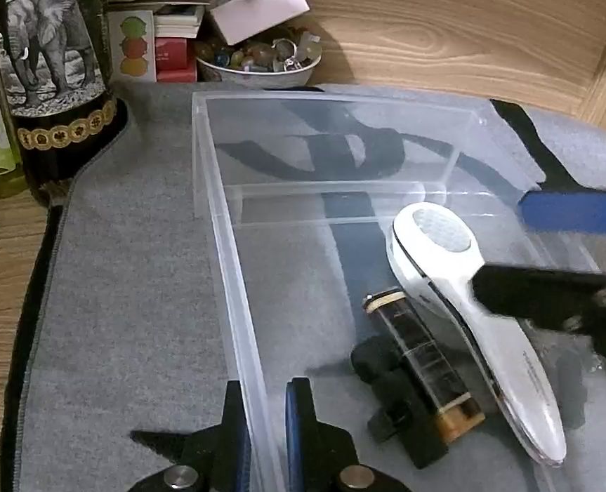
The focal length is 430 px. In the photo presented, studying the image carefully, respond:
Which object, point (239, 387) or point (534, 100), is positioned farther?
point (534, 100)

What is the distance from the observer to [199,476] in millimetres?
74

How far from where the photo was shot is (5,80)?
0.183m

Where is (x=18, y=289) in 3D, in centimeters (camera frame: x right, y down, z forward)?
(-16.1, 2.2, 20.6)

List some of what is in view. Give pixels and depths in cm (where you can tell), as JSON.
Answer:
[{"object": "slim black-and-gold rectangular case", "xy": [418, 365], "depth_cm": 18.5}, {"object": "grey felt mat", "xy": [130, 267], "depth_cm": 21.5}, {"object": "wood-grain desk", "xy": [446, 7], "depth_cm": 39.8}, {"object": "clear rigid plastic bin", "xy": [232, 267]}]

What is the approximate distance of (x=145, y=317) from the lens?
0.196 m

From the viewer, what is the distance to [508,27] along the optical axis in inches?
16.53

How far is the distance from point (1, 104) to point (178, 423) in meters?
0.218

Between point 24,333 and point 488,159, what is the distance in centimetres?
26.8

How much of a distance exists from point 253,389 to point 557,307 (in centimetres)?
9.0

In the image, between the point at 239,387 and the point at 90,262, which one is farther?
the point at 90,262

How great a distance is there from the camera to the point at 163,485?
0.229ft

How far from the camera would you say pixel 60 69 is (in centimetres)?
18.8

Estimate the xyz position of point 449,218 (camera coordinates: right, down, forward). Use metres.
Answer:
(0.077, -0.015, 0.218)

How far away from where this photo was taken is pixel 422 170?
264 mm

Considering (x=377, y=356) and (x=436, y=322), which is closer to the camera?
(x=377, y=356)

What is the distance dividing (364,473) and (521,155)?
1.238 feet

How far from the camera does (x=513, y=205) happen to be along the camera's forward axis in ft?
0.692
